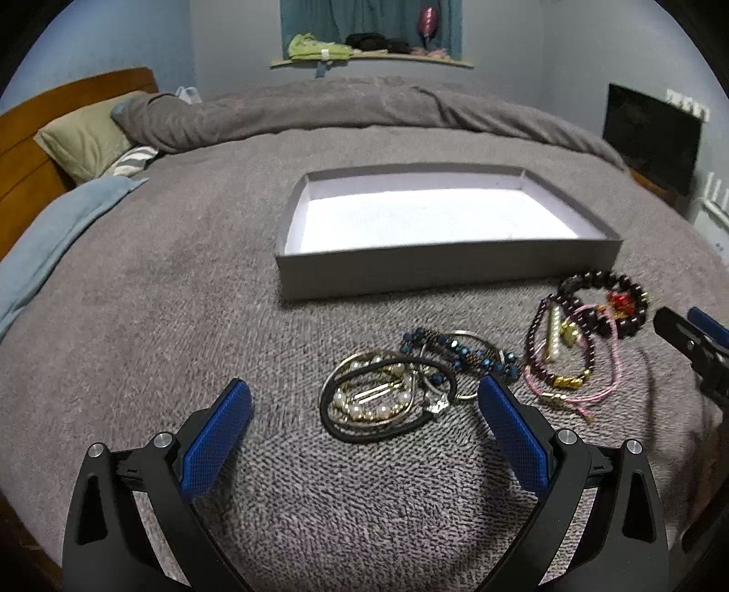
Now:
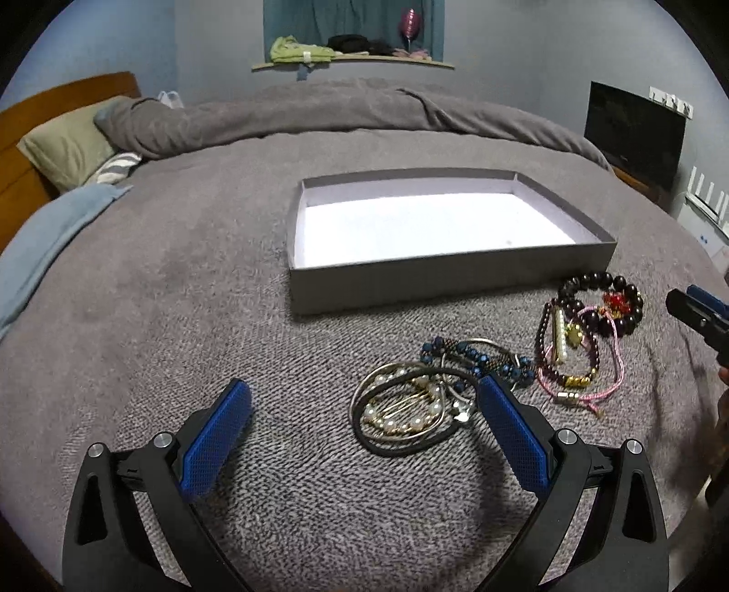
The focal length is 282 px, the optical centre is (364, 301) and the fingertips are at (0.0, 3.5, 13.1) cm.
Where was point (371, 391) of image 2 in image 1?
[343, 376]
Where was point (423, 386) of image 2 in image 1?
[398, 376]
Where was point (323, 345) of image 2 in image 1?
[304, 330]
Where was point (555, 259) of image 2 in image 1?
[556, 254]
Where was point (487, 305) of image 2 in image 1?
[478, 299]
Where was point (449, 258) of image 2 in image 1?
[443, 248]
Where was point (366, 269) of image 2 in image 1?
[352, 257]
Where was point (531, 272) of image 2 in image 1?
[530, 266]
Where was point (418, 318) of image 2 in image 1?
[403, 309]
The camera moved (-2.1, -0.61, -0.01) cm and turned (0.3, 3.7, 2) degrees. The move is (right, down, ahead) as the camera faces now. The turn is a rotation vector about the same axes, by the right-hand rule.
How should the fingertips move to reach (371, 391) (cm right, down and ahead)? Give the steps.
Match in image 1: (343, 376)
Lens distortion: small
With the camera's turn undone = (343, 376) rotated by (-0.3, -3.7, -2) degrees = (327, 379)
Disparity in x = 327 - 371 = -44 px
Pixels from centre = 327 - 364 = -37 px
Depth = (focal length × move right - pixels from centre × move ahead) / disparity = (282 × (-2.1) - (-37) × (-0.01)) / (-44) = (-592.2 - 0.37) / (-44) = -592.57 / (-44) = 13.5 cm
Right of the camera ≈ 0.3 cm
Down from the camera ≈ 4.5 cm
Offset = (right, down, depth) - fingertips = (0.3, 4.5, 13.5) - (0.0, 3.5, 13.1) = (0.3, 1.0, 0.4) cm
Between the fingers? maybe
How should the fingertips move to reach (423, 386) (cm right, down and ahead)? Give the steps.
Match in image 1: (398, 376)
Lens distortion: small
With the camera's turn undone = (398, 376) rotated by (-0.3, -3.7, -2) degrees = (382, 376)
Disparity in x = 382 - 423 = -41 px
Pixels from centre = 382 - 364 = 18 px
Depth = (focal length × move right - pixels from centre × move ahead) / disparity = (282 × (-2.1) - 18 × (-0.01)) / (-41) = (-592.2 - (-0.18)) / (-41) = -592.02 / (-41) = 14.4 cm
Right of the camera ≈ 3.2 cm
Down from the camera ≈ 4.6 cm
Offset = (right, down, depth) - fingertips = (3.2, 4.6, 14.4) - (0.0, 3.5, 13.1) = (3.2, 1.1, 1.3) cm
Between the fingers? maybe
